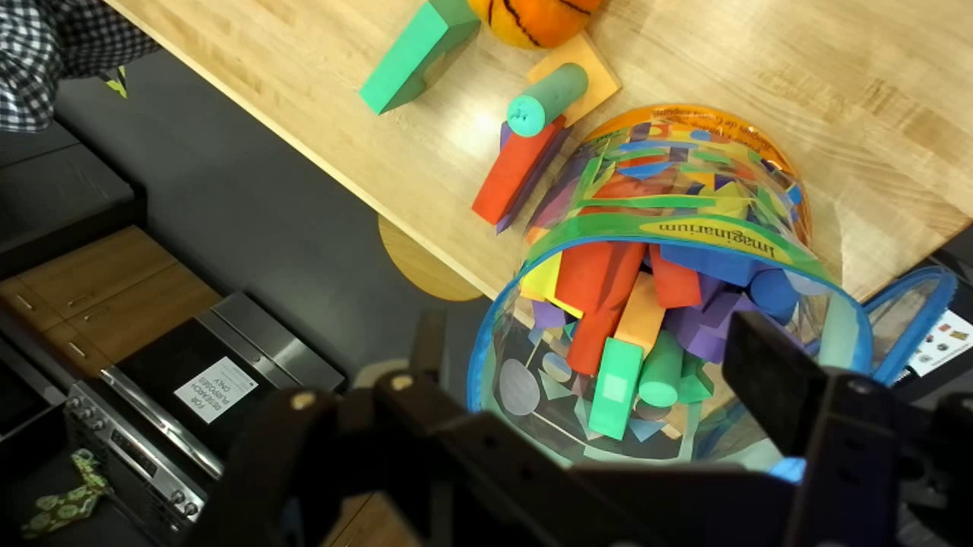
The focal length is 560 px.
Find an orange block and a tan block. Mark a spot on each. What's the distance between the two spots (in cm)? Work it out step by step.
Orange block: at (640, 313), depth ≈ 55.4 cm
Tan block: at (596, 76), depth ≈ 58.4 cm
Offset across the image ≈ 24.9 cm
Depth offset = 58.4 - 55.4 = 3.0 cm
Straight-line distance = √(offset across the image² + depth offset²) = √(24.9² + 3.0²) = 25.1 cm
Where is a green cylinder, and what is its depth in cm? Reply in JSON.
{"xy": [661, 370], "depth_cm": 55.5}
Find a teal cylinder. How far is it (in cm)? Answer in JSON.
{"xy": [549, 99], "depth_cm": 50.2}
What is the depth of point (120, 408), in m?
2.230
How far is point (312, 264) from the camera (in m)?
2.525
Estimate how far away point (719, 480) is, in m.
0.092
